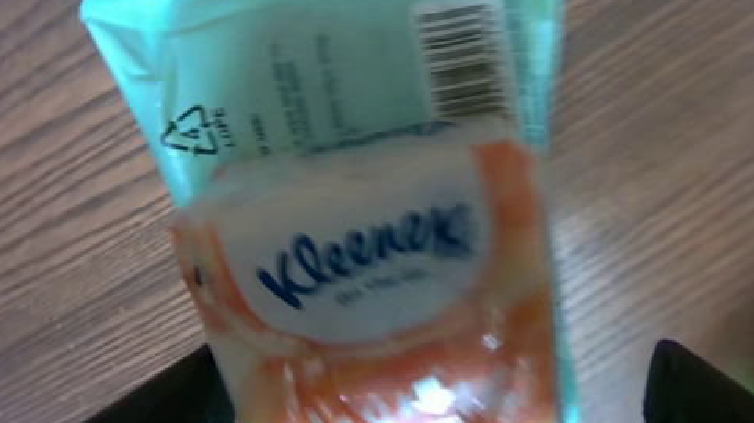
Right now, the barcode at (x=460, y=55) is 5.8 centimetres from the gripper tips.
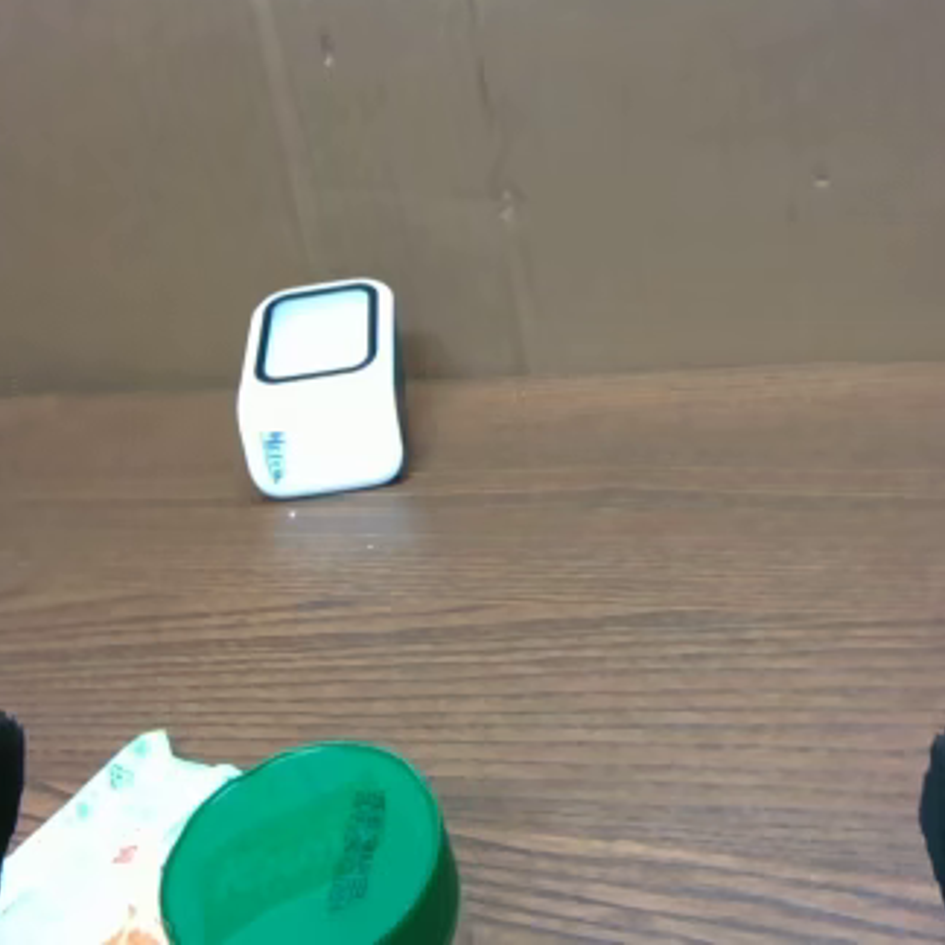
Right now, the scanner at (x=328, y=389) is 44.0 centimetres from the gripper tips.
